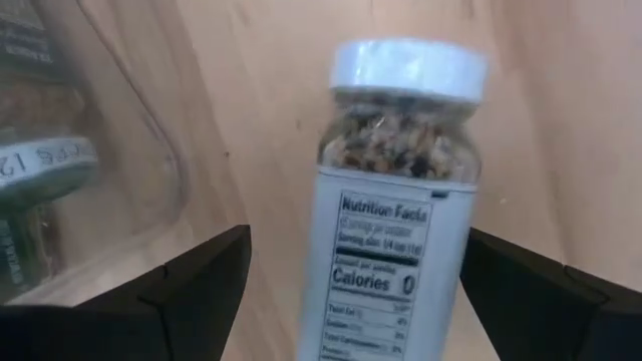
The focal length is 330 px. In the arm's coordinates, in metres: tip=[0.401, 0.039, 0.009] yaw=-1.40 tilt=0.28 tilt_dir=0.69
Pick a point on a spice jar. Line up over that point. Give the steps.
Spice jar: at (396, 201)
Where the gripper would land: (353, 239)
Offset right in the picture ≈ 0.011 m
Offset up in the picture ≈ 0.018 m
Picture right, in the arm's axes = (cos(yaw), sin(yaw)) = (cos(-1.40), sin(-1.40)) = (0.170, -0.985)
Picture up, in the arm's axes = (-sin(yaw), cos(yaw)) = (0.985, 0.170)
Move = offset right × picture right + offset up × picture up = 0.011 × (0.170, -0.985) + 0.018 × (0.985, 0.170) = (0.020, -0.008) m
New position = tip + move = (0.401, 0.039) + (0.020, -0.008) = (0.421, 0.031) m
Distance to move = √(0.020² + (-0.008)²) = 0.022 m
Lined up before moving (within 0.02 m)? 0.022 ≥ 0.02, so no
